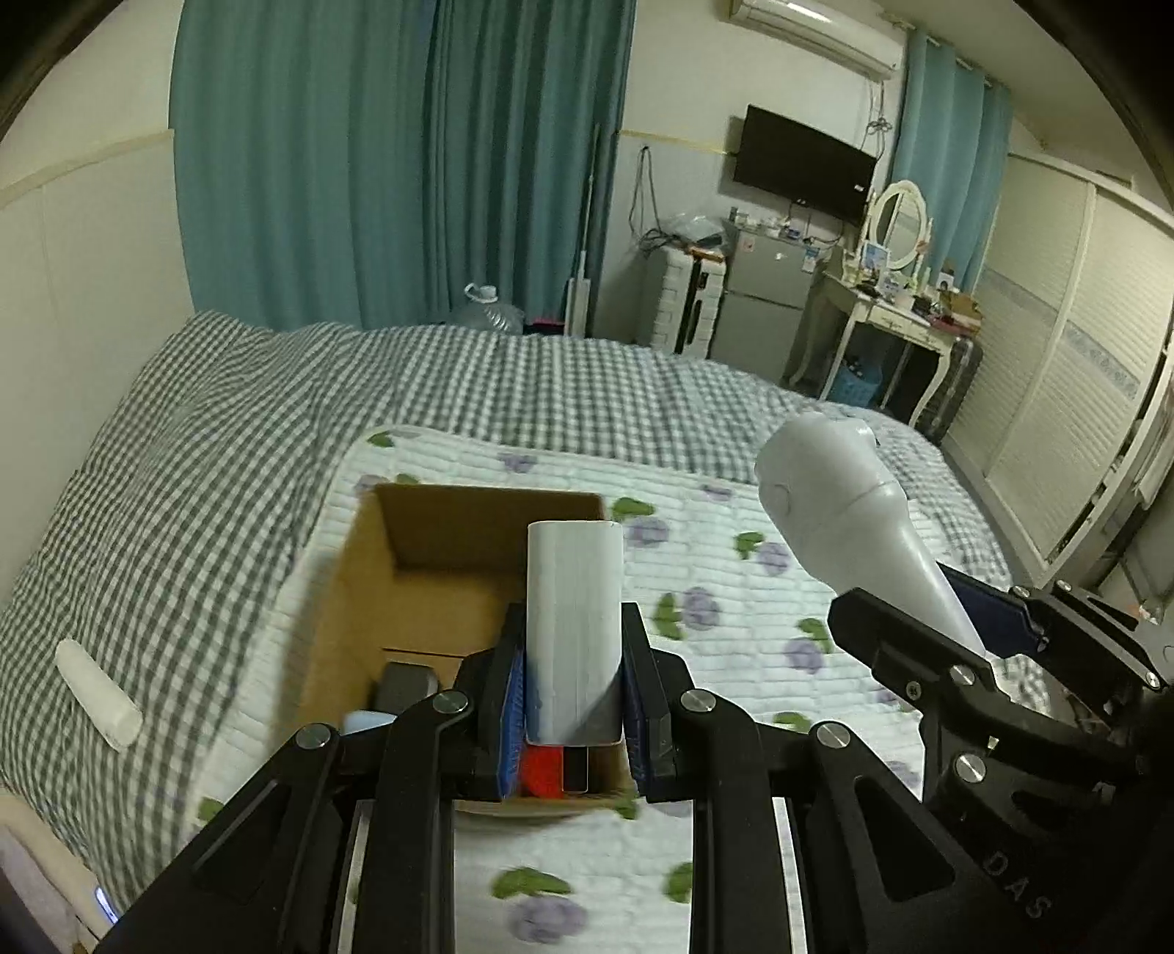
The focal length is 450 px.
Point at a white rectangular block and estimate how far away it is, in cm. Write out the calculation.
Location: (575, 624)
Endpoints: (526, 633), (620, 633)
Span in the image = 620 − 526 = 94 px
Actual span ≈ 2.1 cm
Depth = focal length × actual span ÷ span in the image = 450 × 2.1 ÷ 94 = 10.1 cm
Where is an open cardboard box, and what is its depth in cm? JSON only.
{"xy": [440, 528], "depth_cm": 36.1}
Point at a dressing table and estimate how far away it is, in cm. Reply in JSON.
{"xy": [895, 315], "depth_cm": 157.2}
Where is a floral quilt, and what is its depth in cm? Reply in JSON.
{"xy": [734, 587], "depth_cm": 42.6}
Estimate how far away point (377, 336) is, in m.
0.665
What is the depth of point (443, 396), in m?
0.533
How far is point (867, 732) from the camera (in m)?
0.319
